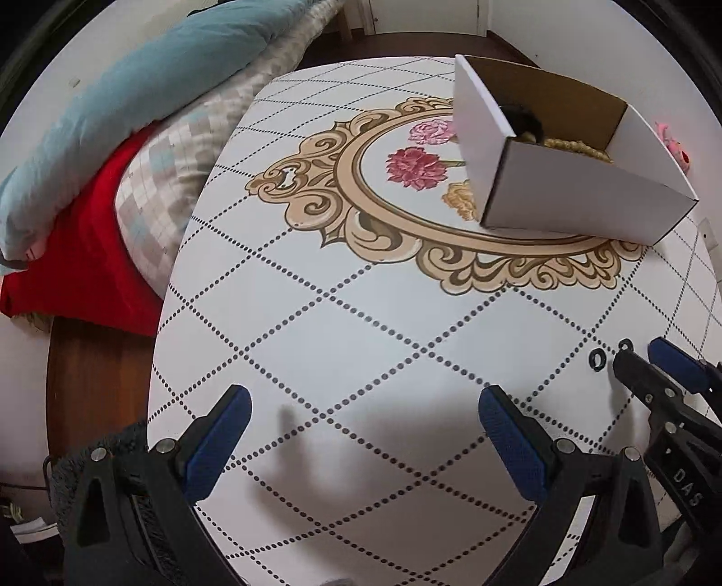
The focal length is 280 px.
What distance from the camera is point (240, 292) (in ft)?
0.55

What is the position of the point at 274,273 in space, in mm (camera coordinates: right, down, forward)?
(-56, -21, 168)

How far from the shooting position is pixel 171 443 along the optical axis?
63 mm

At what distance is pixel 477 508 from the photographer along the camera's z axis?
107mm

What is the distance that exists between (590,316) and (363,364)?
0.471ft

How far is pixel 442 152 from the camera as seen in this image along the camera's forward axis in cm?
18.4

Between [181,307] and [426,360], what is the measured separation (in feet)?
0.56

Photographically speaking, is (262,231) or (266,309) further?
(262,231)

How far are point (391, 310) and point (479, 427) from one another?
0.08m

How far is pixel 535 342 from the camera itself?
0.430 feet

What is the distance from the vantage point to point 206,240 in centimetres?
18.8

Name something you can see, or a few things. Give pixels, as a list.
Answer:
- gold bead strand (578, 149)
- rings (598, 359)
- teal quilt (136, 90)

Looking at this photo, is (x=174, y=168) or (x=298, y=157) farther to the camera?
(x=174, y=168)

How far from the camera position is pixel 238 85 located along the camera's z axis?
29.2 cm

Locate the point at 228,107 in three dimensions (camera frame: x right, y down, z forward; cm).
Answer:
(-18.8, -27.8, 27.6)

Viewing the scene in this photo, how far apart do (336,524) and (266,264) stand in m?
0.16

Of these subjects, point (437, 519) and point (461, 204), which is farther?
point (461, 204)

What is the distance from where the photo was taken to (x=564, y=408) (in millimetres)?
116
